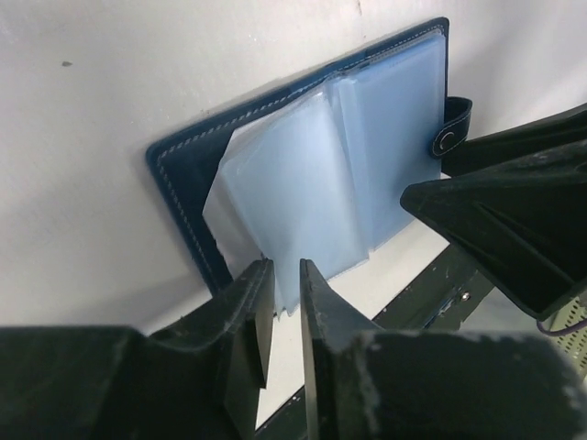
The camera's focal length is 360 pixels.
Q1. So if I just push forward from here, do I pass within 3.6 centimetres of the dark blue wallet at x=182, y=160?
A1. No

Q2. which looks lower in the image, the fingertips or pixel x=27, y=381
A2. In the image, pixel x=27, y=381 appears lower than the fingertips.

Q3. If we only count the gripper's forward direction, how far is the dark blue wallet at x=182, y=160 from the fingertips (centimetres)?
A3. Around 1.0 centimetres to go.

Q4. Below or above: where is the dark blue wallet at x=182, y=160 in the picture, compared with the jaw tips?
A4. In the picture, the dark blue wallet at x=182, y=160 is above the jaw tips.

